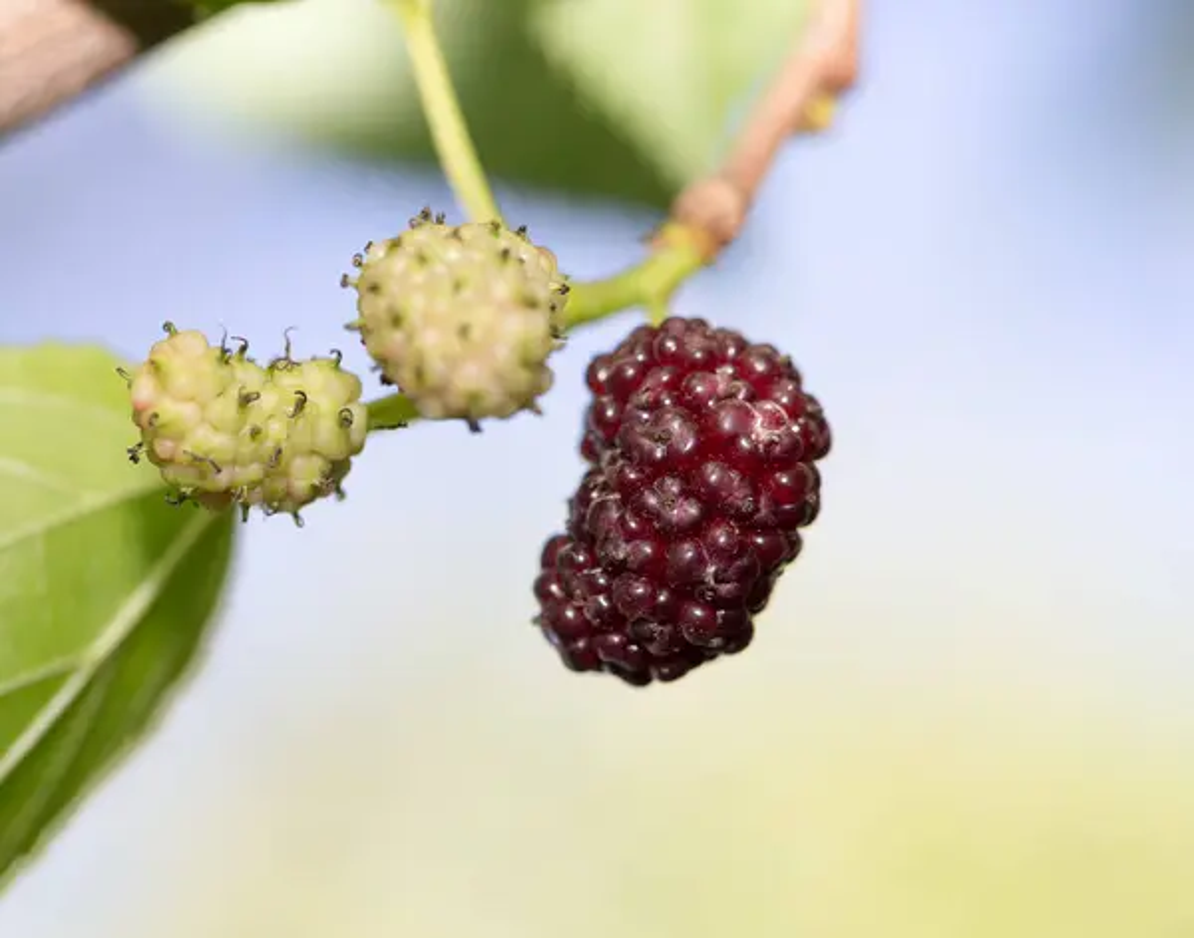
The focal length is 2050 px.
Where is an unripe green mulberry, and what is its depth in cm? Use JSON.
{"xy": [245, 425], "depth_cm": 11.9}
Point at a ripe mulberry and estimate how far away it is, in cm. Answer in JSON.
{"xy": [679, 502], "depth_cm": 13.3}
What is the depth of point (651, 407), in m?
0.135
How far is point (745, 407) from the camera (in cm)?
13.4
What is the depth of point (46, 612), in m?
0.146
